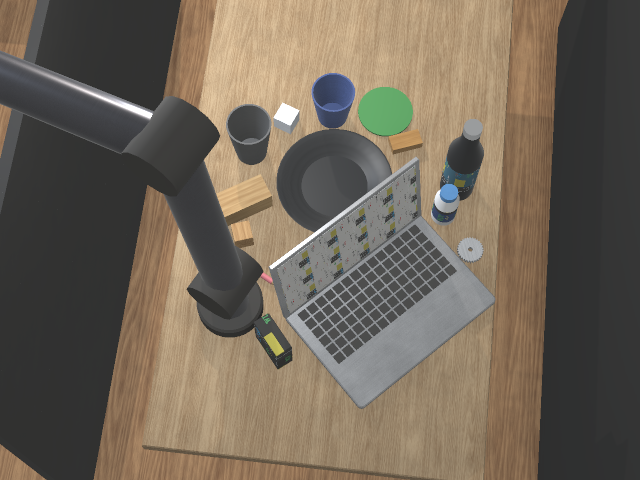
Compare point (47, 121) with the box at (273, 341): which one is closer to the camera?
point (47, 121)
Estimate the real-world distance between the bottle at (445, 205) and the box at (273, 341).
1.2 feet
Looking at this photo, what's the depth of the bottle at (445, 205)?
6.4 feet
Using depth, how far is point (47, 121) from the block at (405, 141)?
2.5 feet
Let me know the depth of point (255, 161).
6.8 feet
